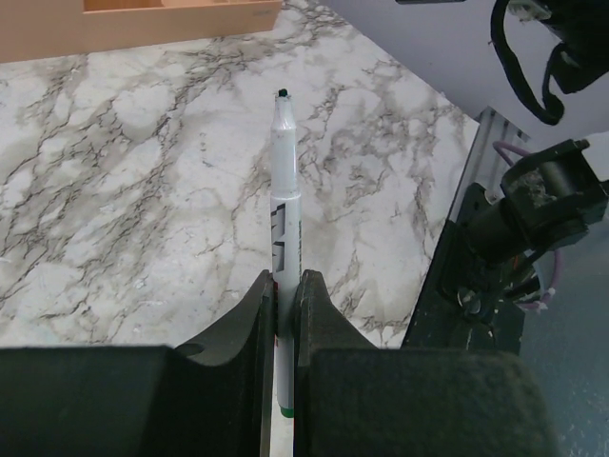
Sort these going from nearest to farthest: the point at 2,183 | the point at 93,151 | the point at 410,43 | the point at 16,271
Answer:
the point at 16,271 → the point at 2,183 → the point at 93,151 → the point at 410,43

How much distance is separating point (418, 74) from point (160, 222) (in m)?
0.51

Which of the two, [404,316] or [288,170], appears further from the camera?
[404,316]

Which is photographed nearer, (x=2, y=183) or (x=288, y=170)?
(x=288, y=170)

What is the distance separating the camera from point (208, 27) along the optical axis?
1.402 feet

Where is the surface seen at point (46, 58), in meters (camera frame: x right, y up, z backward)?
(-0.240, 0.160, -0.338)

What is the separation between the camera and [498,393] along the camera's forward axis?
0.03 metres

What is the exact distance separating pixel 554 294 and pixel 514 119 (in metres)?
0.31

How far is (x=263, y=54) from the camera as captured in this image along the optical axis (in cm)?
46.8

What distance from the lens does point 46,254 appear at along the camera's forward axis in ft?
0.86

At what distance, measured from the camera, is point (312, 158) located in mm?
416

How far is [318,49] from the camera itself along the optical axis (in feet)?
1.72

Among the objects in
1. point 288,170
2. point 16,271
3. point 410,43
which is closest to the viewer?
point 288,170

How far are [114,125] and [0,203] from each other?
0.369ft

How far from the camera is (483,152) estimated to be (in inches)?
22.32

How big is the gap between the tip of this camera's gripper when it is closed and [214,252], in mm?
180

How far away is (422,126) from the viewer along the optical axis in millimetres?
536

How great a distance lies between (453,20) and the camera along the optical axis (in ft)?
1.81

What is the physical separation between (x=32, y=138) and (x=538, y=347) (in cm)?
53.1

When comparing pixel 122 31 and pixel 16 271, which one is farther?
pixel 122 31

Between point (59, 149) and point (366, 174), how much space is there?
11.99 inches

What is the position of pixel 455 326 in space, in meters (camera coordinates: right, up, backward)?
(0.152, -0.095, -0.383)

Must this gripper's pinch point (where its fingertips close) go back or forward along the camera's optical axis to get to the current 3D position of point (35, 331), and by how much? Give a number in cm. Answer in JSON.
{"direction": "forward", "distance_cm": 8.9}

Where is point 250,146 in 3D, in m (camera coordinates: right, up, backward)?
(-0.059, 0.091, -0.387)

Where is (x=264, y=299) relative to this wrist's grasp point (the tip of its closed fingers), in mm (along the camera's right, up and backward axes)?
(-6, -1, 40)

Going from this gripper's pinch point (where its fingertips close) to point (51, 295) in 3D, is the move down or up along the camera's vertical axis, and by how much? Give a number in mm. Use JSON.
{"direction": "down", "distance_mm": 24}

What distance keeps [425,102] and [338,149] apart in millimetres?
222
